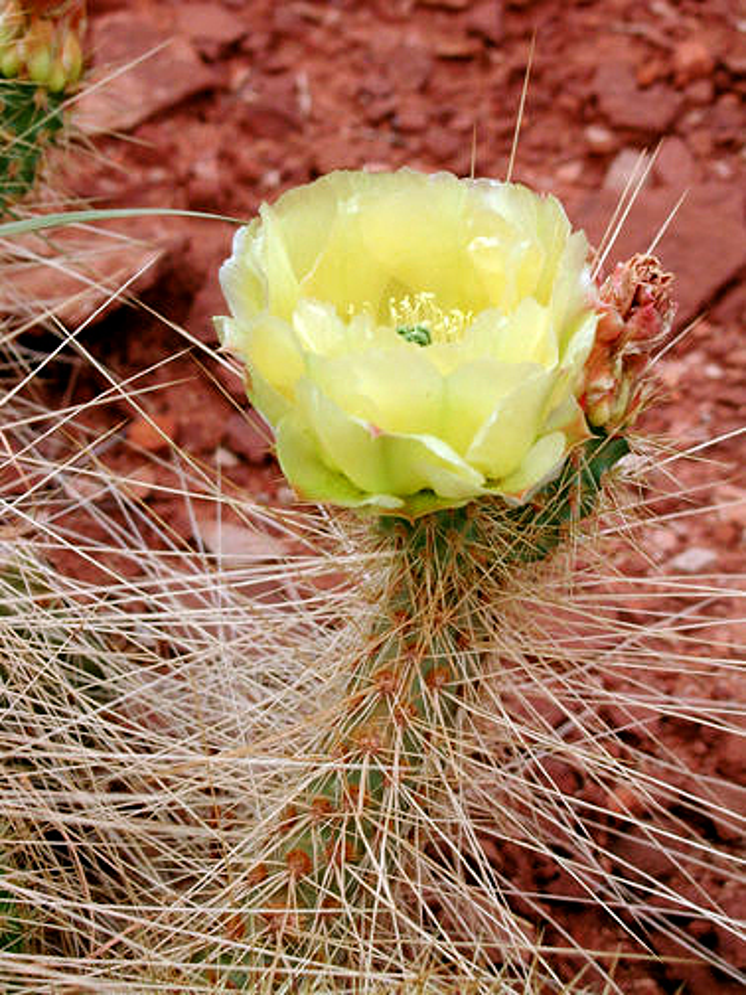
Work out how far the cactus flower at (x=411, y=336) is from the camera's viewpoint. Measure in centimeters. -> ~39 centimeters
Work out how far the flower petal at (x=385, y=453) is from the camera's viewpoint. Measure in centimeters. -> ~38 centimeters
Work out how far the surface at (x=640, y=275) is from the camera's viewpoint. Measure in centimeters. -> ~40 centimeters
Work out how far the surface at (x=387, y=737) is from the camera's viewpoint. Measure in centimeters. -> ~44 centimeters
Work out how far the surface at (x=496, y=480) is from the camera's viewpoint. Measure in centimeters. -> ~39 centimeters
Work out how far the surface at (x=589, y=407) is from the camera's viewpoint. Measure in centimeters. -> ~40 centimeters
